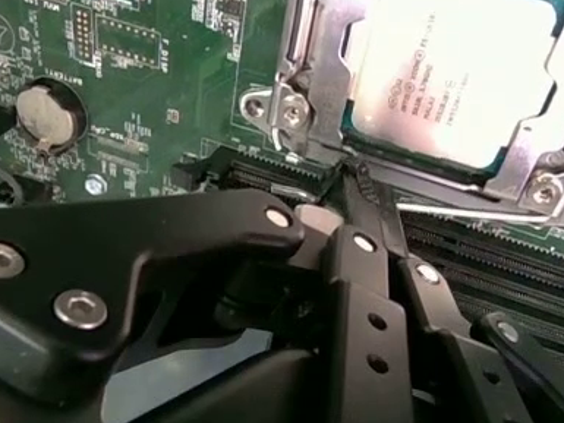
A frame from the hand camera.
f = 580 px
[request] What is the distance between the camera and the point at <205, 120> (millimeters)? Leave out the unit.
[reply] 177
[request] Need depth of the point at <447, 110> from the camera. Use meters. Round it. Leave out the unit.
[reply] 0.14
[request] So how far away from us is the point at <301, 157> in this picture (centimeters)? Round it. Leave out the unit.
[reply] 17
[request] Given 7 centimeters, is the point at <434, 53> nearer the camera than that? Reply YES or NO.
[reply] NO
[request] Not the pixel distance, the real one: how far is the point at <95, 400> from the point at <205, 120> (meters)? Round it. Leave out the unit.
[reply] 0.12
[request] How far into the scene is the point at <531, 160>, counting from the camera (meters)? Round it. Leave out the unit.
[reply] 0.14
